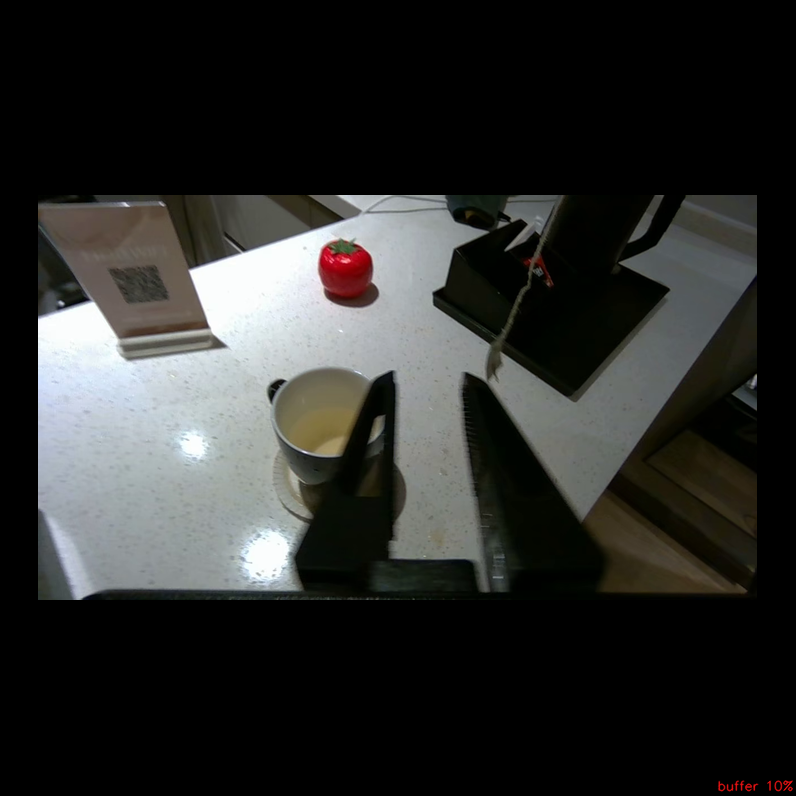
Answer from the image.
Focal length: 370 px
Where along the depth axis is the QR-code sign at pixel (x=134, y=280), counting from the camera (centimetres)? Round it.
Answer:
38 cm.
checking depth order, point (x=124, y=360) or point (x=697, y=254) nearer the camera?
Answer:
Point (x=124, y=360).
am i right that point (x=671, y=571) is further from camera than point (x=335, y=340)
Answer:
Yes.
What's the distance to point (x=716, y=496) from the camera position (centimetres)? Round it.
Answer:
130 cm.
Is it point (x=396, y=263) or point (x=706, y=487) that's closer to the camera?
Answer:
Point (x=396, y=263).
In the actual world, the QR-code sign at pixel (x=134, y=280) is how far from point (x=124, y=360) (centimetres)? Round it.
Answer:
10 cm.
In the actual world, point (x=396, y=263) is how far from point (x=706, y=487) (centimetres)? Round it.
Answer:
144 cm.
